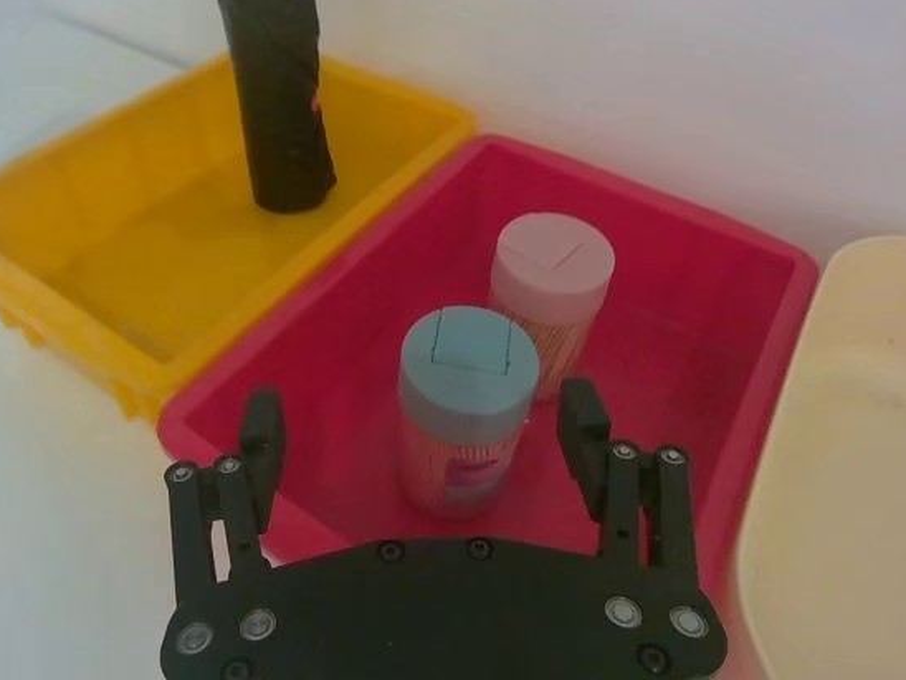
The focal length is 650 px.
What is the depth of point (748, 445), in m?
0.22
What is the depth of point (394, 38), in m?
0.43
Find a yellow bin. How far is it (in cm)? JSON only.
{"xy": [118, 242], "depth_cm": 39.4}
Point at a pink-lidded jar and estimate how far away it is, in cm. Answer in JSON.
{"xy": [554, 262], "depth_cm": 26.9}
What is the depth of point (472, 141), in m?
0.36
